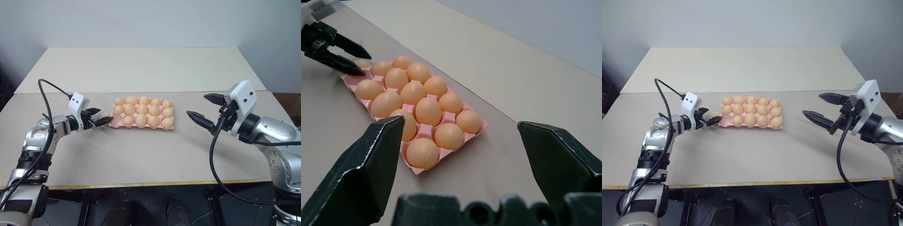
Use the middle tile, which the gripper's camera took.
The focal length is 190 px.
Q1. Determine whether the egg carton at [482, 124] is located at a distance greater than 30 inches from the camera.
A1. No

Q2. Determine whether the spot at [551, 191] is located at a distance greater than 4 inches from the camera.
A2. No

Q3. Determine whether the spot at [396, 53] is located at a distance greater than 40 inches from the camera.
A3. No

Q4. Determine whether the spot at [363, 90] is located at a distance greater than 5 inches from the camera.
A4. Yes

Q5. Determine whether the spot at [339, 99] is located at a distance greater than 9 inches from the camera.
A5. Yes

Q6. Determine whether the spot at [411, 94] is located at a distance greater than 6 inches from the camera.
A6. Yes

